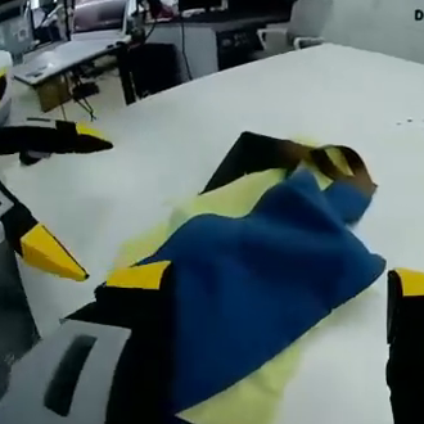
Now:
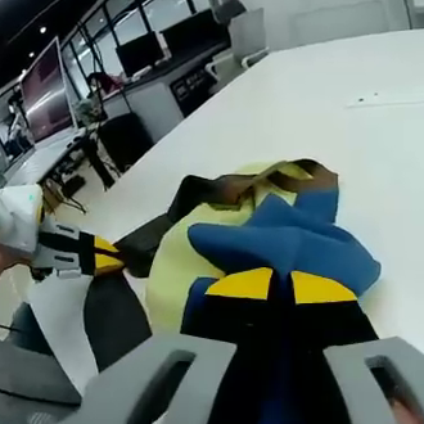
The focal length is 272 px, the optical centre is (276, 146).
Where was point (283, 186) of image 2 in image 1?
[322, 169]
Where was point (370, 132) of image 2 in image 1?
[410, 153]
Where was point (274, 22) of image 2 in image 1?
[338, 17]
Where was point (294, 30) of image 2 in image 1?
[359, 31]
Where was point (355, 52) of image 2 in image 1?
[410, 75]
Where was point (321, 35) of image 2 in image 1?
[382, 47]
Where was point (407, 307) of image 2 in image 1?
hidden
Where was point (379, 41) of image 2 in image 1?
out of view
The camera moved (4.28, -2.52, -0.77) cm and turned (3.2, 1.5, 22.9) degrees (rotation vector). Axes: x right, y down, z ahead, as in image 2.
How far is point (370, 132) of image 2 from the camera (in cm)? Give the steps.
In image 1: (410, 153)
Lens distortion: too large to triangulate
Estimated depth: about 38.3 cm
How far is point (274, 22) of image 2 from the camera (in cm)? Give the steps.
In image 1: (338, 17)
Lens distortion: too large to triangulate
Estimated depth: about 239.3 cm
